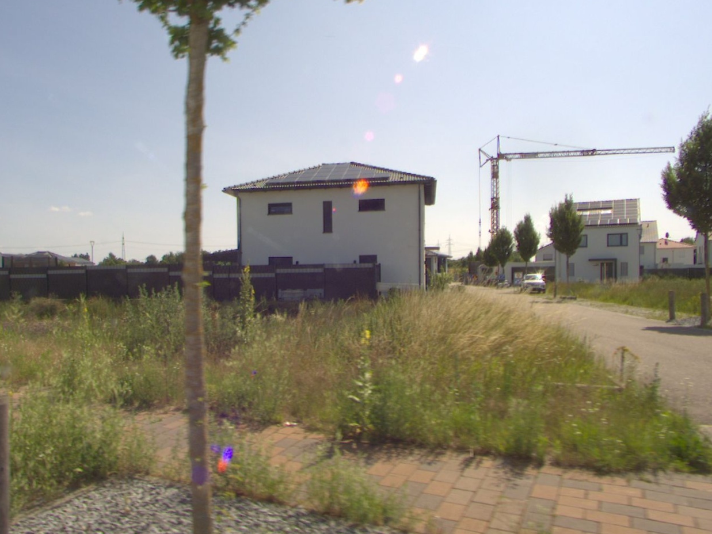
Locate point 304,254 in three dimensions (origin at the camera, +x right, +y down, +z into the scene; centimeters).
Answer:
(-300, -68, 3224)

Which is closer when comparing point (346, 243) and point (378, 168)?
point (346, 243)

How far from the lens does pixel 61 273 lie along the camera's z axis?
99.5 feet

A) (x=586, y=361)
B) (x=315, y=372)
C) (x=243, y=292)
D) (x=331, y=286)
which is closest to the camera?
(x=315, y=372)

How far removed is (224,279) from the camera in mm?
29090

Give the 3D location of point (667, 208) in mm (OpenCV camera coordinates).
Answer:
(9283, -1690, 18357)

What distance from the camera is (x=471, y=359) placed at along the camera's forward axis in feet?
22.3

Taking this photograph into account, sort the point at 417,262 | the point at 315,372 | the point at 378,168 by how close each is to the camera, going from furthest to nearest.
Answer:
the point at 378,168, the point at 417,262, the point at 315,372

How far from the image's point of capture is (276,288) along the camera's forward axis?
28.7 m

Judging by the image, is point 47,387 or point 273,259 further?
point 273,259

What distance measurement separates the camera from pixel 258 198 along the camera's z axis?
3260cm

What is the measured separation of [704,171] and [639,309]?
9.35 m

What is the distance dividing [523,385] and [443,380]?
3.21 ft

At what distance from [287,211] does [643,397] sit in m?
27.7

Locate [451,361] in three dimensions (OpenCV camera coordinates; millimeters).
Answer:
(1037, 1015, 6416)

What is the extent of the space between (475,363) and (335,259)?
2537 centimetres

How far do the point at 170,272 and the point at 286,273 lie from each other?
21.2 feet

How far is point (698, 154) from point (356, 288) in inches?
587

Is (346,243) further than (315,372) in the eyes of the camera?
Yes

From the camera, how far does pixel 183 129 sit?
254cm

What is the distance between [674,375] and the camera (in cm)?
817

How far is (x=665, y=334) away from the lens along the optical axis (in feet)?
48.1

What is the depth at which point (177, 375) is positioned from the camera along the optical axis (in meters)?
6.14
